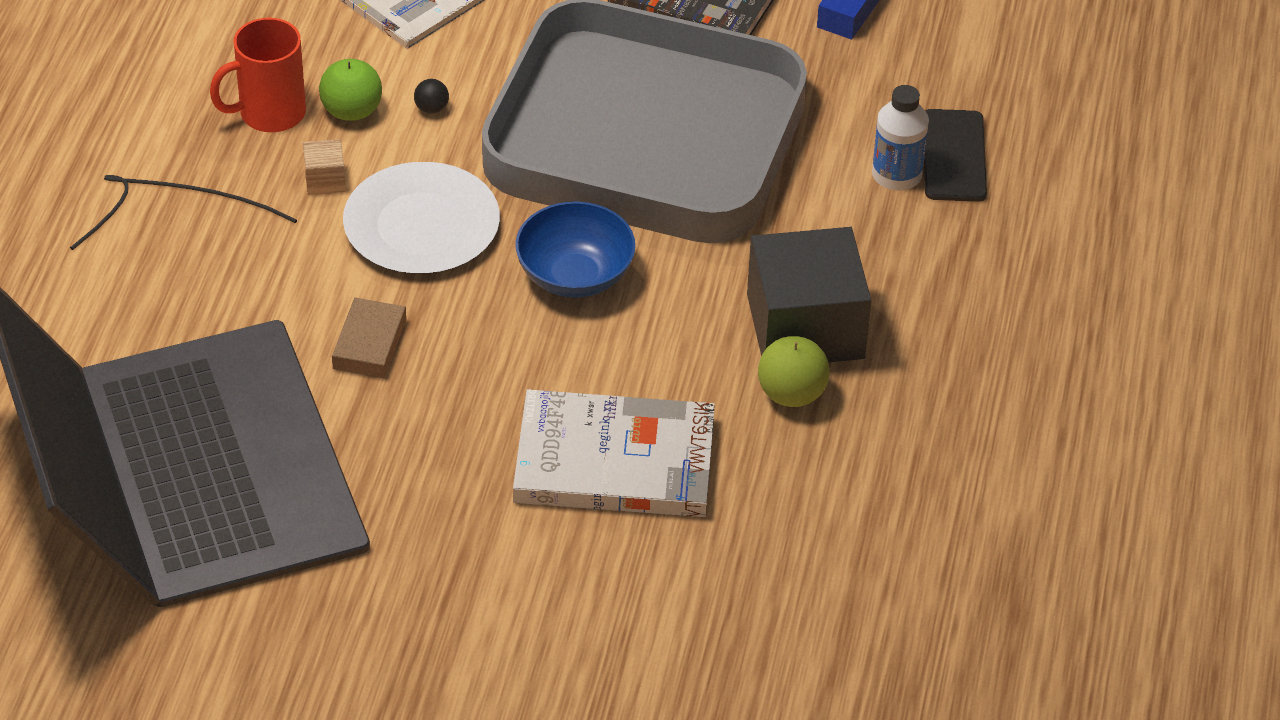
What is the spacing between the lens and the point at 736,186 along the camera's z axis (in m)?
3.546

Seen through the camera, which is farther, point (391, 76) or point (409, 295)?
point (391, 76)

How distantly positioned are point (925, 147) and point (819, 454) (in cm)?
43.1

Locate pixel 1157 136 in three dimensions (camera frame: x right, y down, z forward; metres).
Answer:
(0.586, -0.253, 3.619)

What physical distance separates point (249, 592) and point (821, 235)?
715 mm

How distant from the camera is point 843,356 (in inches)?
132.77

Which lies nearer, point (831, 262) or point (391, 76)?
point (831, 262)

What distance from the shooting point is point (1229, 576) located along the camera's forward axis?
3196 millimetres

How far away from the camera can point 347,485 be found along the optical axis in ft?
10.616

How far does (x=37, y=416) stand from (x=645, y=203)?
0.741 metres

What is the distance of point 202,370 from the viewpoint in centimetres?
333.3

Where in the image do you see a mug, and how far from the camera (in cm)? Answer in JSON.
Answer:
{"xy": [266, 76], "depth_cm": 352.8}

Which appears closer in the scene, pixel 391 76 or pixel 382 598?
pixel 382 598

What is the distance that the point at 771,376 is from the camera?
329.4cm

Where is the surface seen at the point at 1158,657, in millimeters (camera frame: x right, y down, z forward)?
(508, 291, 3126)

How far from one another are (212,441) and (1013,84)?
1.036m

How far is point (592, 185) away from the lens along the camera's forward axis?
11.415 ft

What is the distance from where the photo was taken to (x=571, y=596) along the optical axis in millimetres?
3161
